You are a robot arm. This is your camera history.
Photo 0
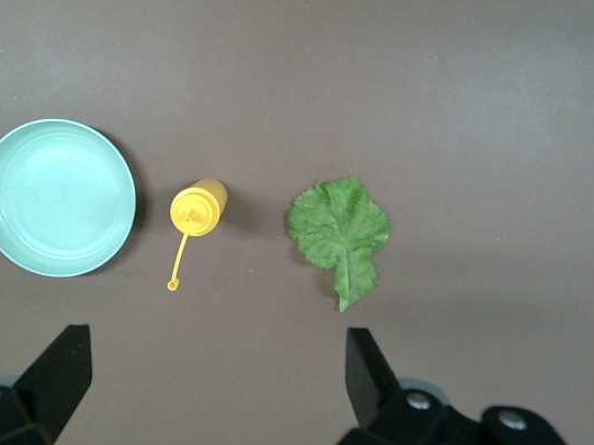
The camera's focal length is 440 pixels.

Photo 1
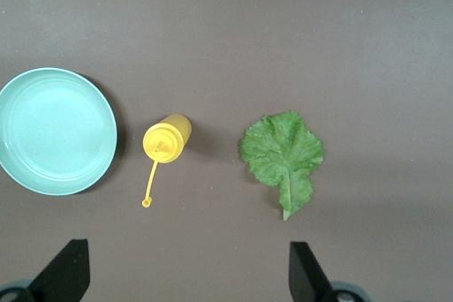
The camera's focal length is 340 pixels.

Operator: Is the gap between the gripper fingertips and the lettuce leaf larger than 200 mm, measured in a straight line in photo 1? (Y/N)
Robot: Y.
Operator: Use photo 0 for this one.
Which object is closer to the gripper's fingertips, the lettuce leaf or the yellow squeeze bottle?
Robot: The yellow squeeze bottle.
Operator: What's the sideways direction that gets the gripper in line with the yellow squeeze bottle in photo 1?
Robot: Left.
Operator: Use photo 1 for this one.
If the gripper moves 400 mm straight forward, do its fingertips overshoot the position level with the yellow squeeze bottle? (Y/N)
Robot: Y.
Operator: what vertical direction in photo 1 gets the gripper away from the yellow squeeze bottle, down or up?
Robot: Down.
